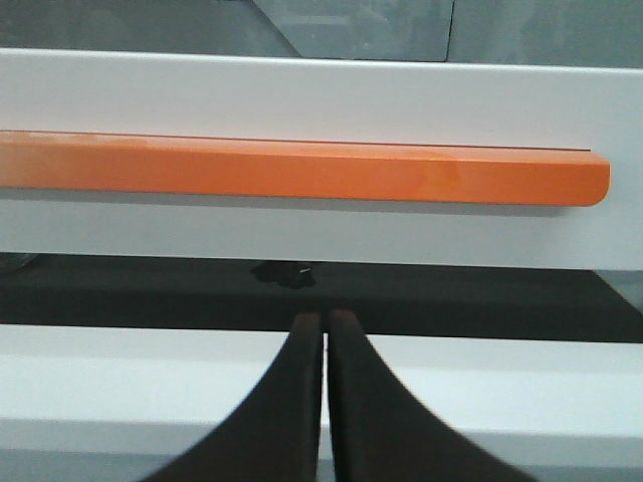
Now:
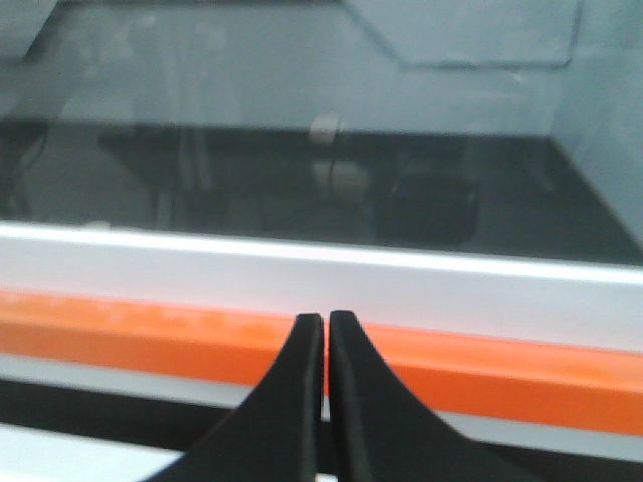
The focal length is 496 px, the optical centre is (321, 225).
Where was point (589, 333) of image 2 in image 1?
[429, 126]
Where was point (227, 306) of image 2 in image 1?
[98, 125]
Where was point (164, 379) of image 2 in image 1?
[29, 204]
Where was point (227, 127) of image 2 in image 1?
hidden
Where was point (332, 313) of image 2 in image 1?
on the gripper
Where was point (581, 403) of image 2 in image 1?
[423, 175]
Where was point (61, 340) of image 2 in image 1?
out of view
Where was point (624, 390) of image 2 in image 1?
[457, 158]
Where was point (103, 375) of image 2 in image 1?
out of view
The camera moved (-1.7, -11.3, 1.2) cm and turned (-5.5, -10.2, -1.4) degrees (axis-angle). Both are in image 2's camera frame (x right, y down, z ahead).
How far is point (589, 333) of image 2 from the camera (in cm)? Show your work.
In image 1: (429, 126)
Lens distortion: small
Without the rotation = (429, 126) rotated by (5.5, 10.2, 1.4) degrees = (534, 72)
Disparity in y = 72 - 333 = -261 px
Pixels from centre = 72 - 225 = -153 px
Depth = (focal length * move down - pixels from centre * move ahead) / disparity = (496 * (-11.3) - (-153) * 1.2) / (-261) = (-5604.8 - (-183.6)) / (-261) = -5421.2 / (-261) = 20.8 cm
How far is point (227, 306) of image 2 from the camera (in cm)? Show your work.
In image 1: (98, 125)
Lens distortion: small
Without the rotation = (98, 125) rotated by (5.5, 10.2, 1.4) degrees = (196, 78)
Disparity in y = 78 - 306 = -228 px
Pixels from centre = 78 - 225 = -147 px
Depth = (focal length * move down - pixels from centre * move ahead) / disparity = (496 * (-11.3) - (-147) * 1.2) / (-228) = (-5604.8 - (-176.4)) / (-228) = -5428.4 / (-228) = 23.8 cm
